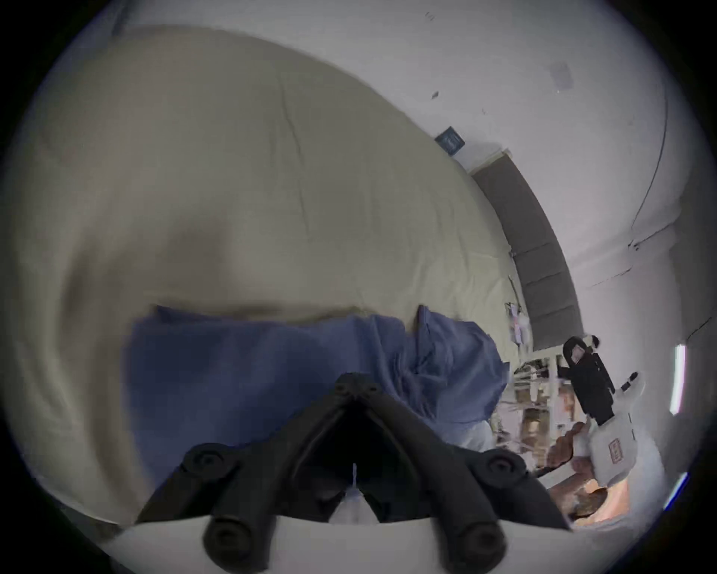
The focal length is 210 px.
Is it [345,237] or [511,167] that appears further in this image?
[511,167]

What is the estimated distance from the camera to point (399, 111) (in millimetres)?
708

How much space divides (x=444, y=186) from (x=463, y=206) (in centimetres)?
11.0

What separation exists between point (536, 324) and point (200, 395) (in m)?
1.129

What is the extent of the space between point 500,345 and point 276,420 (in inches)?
23.49

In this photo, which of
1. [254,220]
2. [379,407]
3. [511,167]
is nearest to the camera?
[379,407]

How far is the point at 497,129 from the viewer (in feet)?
2.746

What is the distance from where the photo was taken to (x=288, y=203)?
0.606ft

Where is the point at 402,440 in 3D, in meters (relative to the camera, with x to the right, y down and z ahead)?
(0.015, 0.052, 0.059)

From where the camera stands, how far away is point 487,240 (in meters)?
0.673

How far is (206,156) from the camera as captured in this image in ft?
0.455

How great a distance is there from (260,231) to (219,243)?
3.6 cm

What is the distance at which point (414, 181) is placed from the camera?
402mm

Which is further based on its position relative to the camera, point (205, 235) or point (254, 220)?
point (254, 220)

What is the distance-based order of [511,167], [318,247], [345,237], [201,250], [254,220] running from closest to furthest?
1. [201,250]
2. [254,220]
3. [318,247]
4. [345,237]
5. [511,167]

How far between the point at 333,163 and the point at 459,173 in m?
0.903

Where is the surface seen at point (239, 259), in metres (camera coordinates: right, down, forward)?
(-0.088, -0.021, 0.141)

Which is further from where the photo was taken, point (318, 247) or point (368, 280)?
point (368, 280)

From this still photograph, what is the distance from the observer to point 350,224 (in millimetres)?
230

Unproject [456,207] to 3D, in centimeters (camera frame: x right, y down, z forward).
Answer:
(27.7, -22.9, 53.8)

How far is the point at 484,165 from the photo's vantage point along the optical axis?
104.6cm

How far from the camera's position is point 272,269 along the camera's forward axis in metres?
0.156

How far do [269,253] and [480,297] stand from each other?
469 mm
